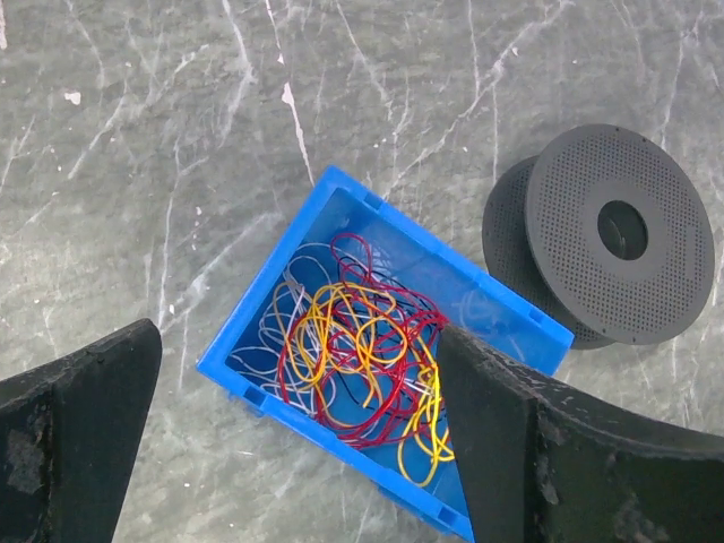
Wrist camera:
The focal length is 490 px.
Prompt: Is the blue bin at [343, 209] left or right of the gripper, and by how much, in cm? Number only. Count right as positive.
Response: 2.3

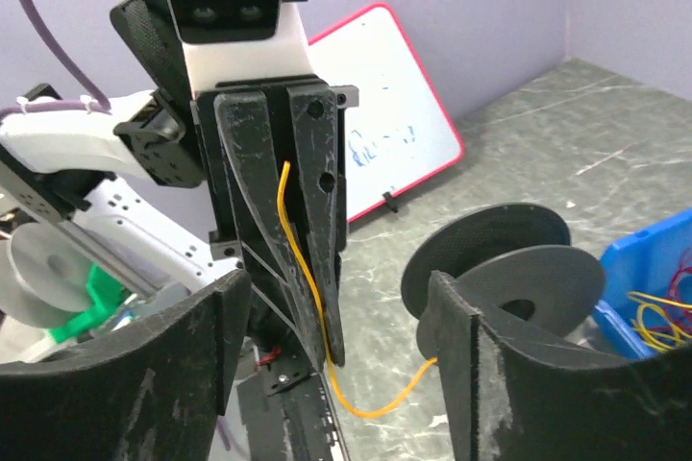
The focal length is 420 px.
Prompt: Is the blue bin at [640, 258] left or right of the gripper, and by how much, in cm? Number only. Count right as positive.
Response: 30.7

